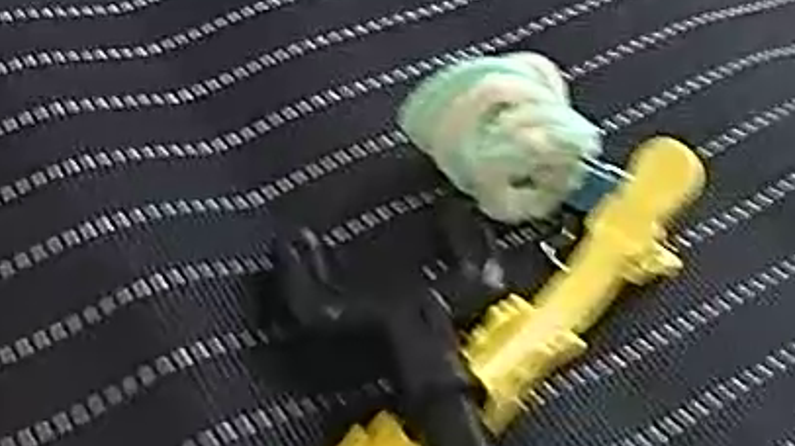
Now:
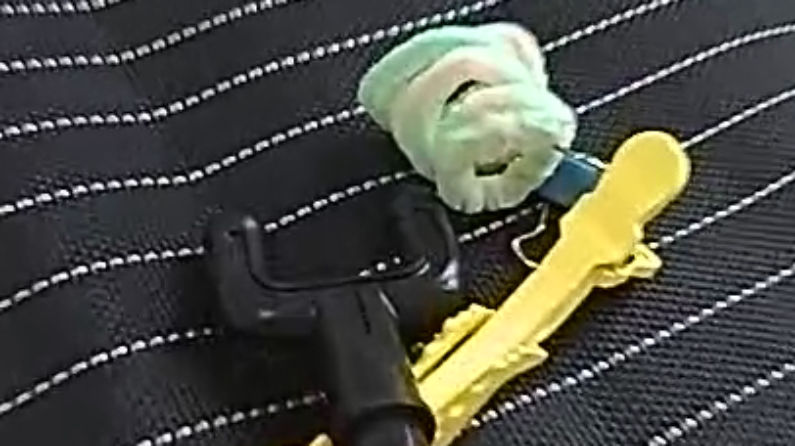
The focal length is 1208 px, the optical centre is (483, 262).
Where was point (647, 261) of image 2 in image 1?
[668, 259]
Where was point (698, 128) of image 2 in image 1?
[708, 139]
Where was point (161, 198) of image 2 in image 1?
[224, 220]
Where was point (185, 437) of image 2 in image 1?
[262, 424]
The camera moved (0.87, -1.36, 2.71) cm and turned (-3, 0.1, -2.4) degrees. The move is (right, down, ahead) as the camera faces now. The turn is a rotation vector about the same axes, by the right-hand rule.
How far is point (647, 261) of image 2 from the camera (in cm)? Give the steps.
Same point in image 1: (668, 259)
Lens distortion: small
Without the rotation = (668, 259) rotated by (3, -0.1, 2.4) degrees = (667, 203)
Shift in y = 203 - 261 = -58 px
Pixels from centre = 203 - 262 = -59 px
Depth = (focal length * move down - pixels from centre * move ahead) / shift = (1208 * (-1.36) - (-59) * 2.71) / (-58) = (-1642.88 - (-159.89)) / (-58) = -1482.99 / (-58) = 25.6 cm
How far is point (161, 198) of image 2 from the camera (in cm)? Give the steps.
Same point in image 1: (224, 220)
Lens distortion: too large to triangulate
Depth by eye: about 25.1 cm
